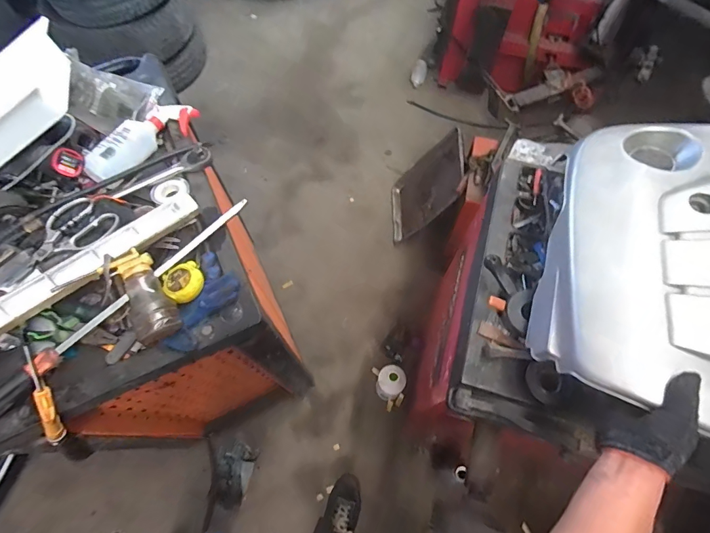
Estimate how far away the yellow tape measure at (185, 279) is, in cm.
66.1
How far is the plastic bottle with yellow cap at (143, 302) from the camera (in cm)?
61.5
